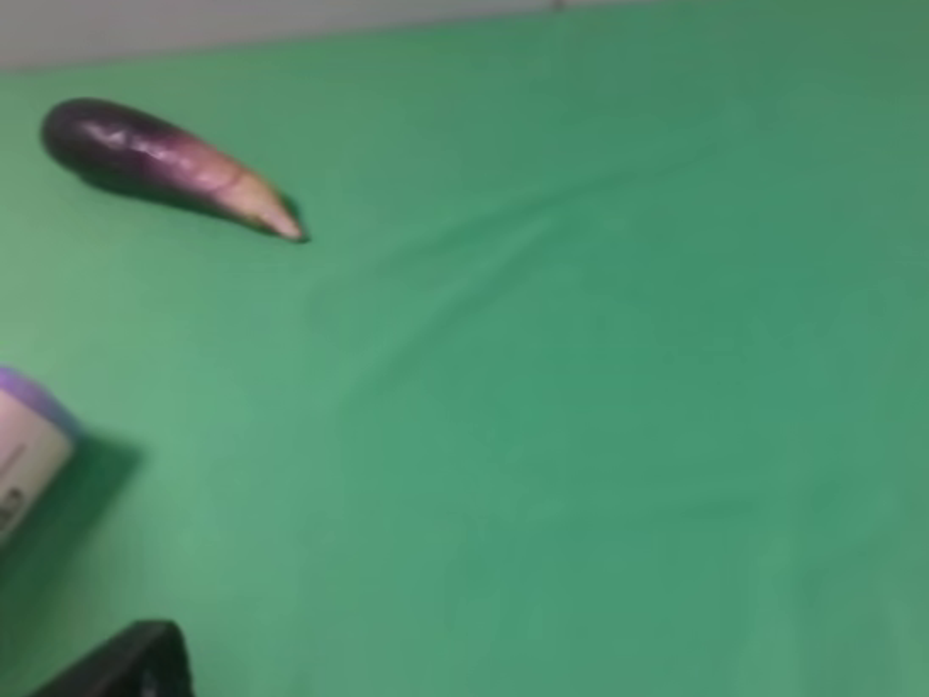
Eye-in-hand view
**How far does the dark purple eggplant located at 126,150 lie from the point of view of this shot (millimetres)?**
Looks like 553 mm.

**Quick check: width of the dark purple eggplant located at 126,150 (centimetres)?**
I'd say 3.7 cm.

